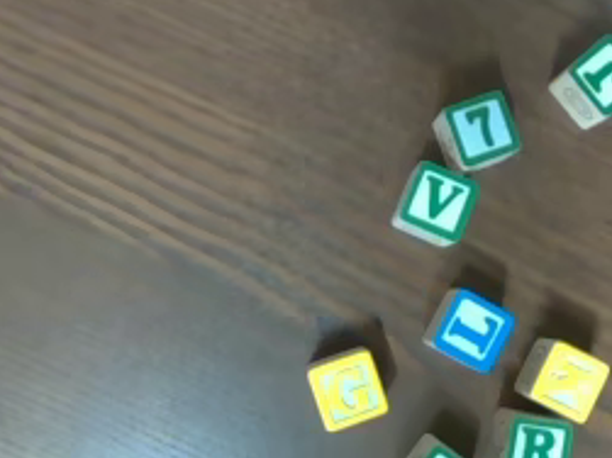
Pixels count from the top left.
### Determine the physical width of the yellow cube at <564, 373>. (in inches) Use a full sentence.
For the yellow cube at <564, 373>, the width is 1.5 in.

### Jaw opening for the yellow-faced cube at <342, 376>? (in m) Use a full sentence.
To grasp the yellow-faced cube at <342, 376>, the gripper must open about 0.030 m.

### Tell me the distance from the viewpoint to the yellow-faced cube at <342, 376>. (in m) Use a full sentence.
The yellow-faced cube at <342, 376> has a depth from the camera of 0.360 m.

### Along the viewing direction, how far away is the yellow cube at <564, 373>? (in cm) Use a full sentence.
The yellow cube at <564, 373> has a depth from the camera of 37.2 cm.

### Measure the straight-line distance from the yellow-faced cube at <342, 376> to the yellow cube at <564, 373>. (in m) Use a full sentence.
The yellow-faced cube at <342, 376> and the yellow cube at <564, 373> are 0.104 m apart.

